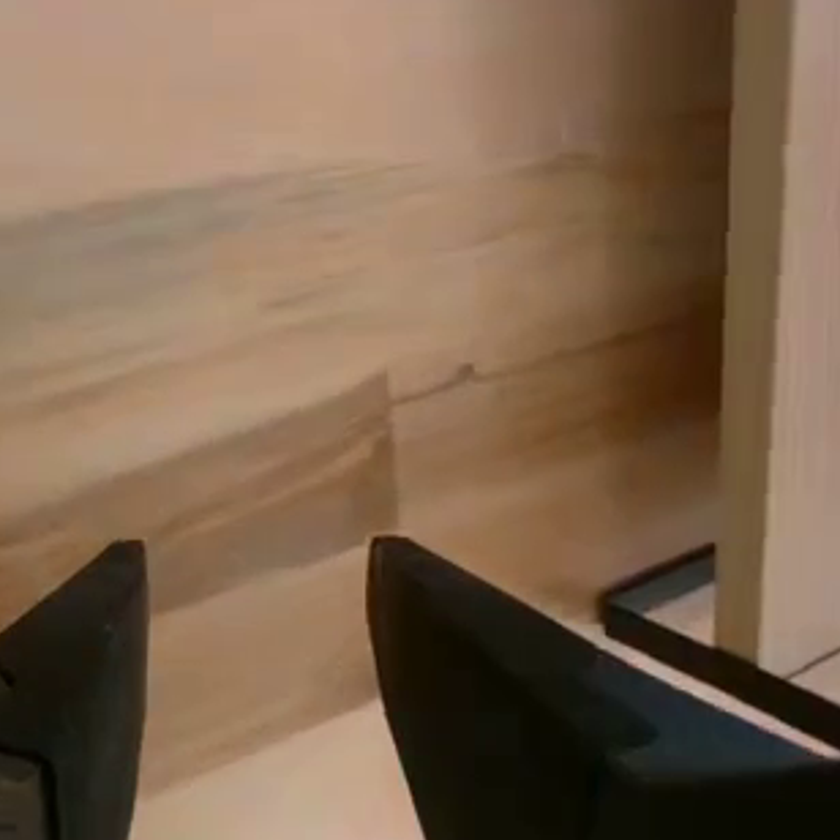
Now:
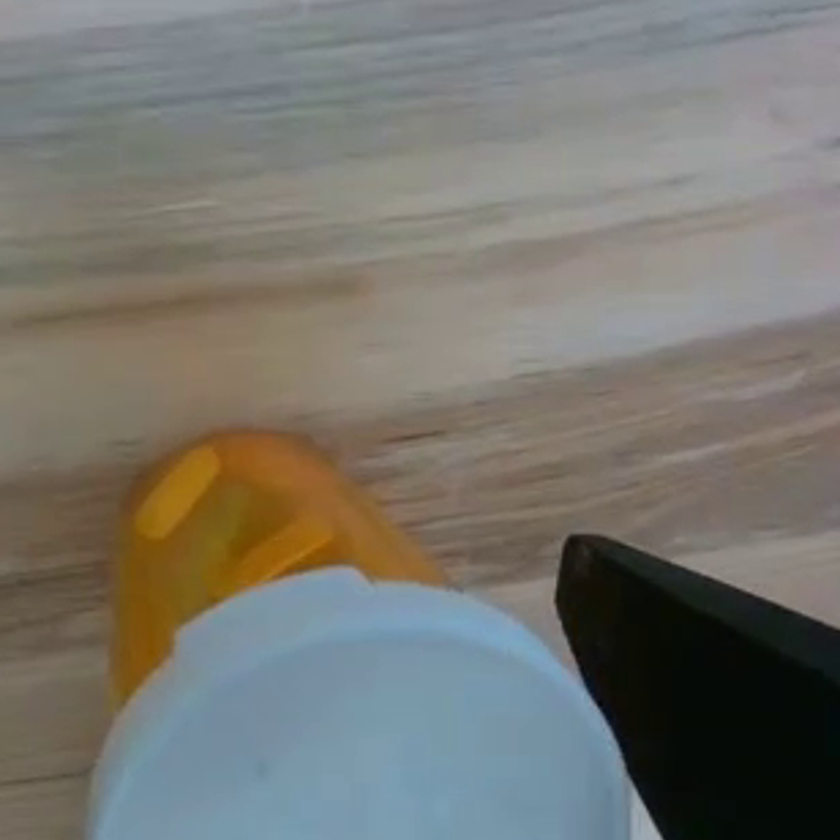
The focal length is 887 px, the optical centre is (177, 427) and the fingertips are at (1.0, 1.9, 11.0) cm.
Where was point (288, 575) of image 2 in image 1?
out of view
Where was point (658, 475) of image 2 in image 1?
[190, 543]
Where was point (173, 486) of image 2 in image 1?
out of view
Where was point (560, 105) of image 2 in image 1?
[79, 294]
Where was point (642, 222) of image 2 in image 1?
[150, 368]
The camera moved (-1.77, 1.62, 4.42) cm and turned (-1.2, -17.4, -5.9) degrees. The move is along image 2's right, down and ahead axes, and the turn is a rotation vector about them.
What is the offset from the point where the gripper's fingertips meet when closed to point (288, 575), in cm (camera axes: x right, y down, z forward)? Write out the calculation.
In image 1: out of view, so can't triangulate
Depth by eye ≈ 8.4 cm
Right of the camera = (x - centre x) · depth / focal length = (288 - 177) · 8.4 / 887 = 1.1 cm
Down from the camera = (y - centre y) · depth / focal length = (575 - 427) · 8.4 / 887 = 1.4 cm
From the fingertips = (right, down, depth) - fingertips = (1.1, 1.4, 8.4) - (1.0, 1.9, 11.0) = (0.1, -0.5, -2.6) cm
Would closing now pinch that exact spot? maybe
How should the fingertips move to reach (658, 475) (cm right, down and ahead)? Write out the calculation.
In image 1: (190, 543)
Lens distortion: small
With the camera's turn undone = (190, 543) rotated by (1.2, 17.4, 5.9) degrees = (456, 545)
Shift in x = 456 - 658 = -202 px
Pixels from centre = 456 - 177 = 279 px
Depth = (focal length · move right - pixels from centre · move ahead) / shift = (887 · (-1.77) - 279 · 4.42) / (-202) = (-1569.99 - 1233.18) / (-202) = -2803.17 / (-202) = 13.9 cm
Right of the camera = (x - centre x) · depth / focal length = (658 - 177) · 13.9 / 887 = 7.5 cm
Down from the camera = (y - centre y) · depth / focal length = (475 - 427) · 13.9 / 887 = 0.8 cm
From the fingertips = (right, down, depth) - fingertips = (7.5, 0.8, 13.9) - (1.0, 1.9, 11.0) = (6.5, -1.1, 2.9) cm
Would closing now pinch that exact spot? no
